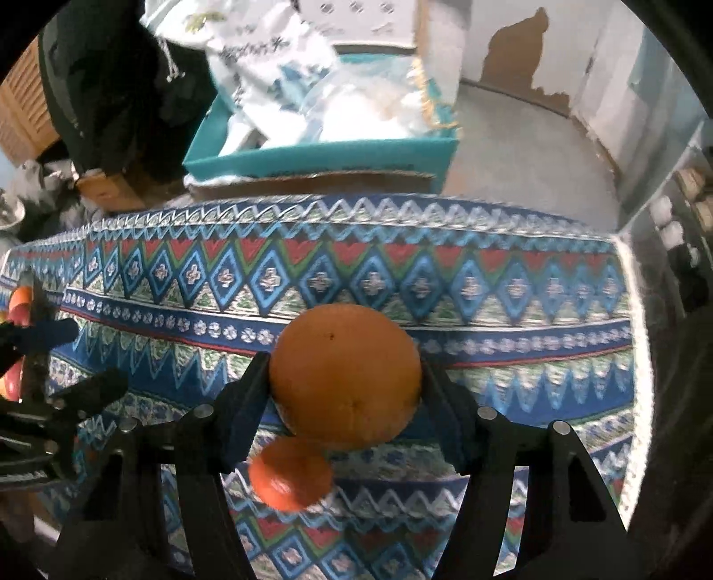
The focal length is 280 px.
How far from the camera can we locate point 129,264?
7.98 inches

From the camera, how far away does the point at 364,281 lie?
191 mm

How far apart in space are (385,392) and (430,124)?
0.286 m

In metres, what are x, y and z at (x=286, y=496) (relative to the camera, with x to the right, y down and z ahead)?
(-0.031, 0.110, 0.113)

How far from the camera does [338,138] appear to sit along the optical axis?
30.1 centimetres

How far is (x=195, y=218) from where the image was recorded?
0.207m

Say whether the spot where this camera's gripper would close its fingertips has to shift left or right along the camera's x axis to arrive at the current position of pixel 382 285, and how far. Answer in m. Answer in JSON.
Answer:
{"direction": "right", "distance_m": 0.025}

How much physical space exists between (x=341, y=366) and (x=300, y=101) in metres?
0.356

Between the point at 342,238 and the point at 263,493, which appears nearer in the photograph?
the point at 263,493

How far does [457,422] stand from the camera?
0.229ft

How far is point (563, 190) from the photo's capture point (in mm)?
705

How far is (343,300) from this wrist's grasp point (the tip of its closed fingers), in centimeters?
6.8

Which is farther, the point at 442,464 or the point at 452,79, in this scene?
the point at 452,79

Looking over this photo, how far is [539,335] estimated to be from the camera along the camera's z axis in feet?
0.545

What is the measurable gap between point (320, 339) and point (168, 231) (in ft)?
0.647

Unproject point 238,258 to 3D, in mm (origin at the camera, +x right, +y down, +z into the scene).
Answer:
(-81, -22, 196)

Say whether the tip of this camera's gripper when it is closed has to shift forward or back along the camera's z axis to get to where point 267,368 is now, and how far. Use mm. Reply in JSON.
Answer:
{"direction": "back", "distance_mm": 23}

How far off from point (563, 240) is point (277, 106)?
1.242 feet

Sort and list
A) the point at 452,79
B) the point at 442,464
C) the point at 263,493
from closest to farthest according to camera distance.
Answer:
the point at 263,493 → the point at 442,464 → the point at 452,79

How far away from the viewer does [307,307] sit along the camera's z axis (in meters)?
0.192

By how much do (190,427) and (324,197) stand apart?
0.596 ft

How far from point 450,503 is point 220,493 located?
16.3cm

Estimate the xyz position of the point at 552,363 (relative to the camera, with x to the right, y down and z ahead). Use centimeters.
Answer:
(15.5, 5.6, 15.7)

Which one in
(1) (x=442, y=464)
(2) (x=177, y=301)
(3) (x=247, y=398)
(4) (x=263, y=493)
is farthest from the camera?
(2) (x=177, y=301)

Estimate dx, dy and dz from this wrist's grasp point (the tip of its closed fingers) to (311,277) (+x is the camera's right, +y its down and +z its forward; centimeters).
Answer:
(-2.5, -4.4, 6.4)

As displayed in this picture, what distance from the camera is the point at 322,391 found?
8.8 cm
